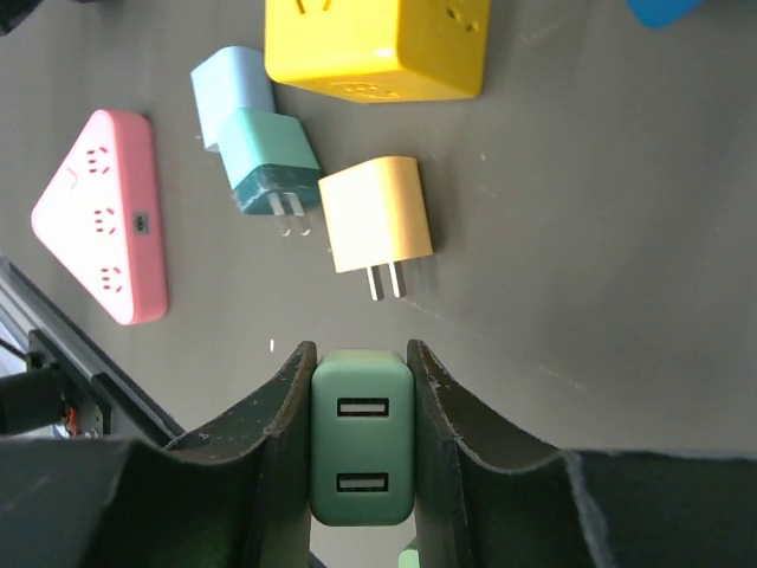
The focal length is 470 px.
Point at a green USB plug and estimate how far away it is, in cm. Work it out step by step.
Location: (363, 393)
Edge pixels: (362, 350), (362, 524)
Apparent size = 524 - 350 = 174 px
Actual size ~ 3.9 cm
Distance = focal length * actual size / apparent size = 470 * 3.9 / 174 = 10.5 cm
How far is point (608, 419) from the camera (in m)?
0.17
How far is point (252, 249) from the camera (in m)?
0.28
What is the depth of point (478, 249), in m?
0.19
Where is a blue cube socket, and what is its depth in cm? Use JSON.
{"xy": [230, 82], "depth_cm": 23.2}
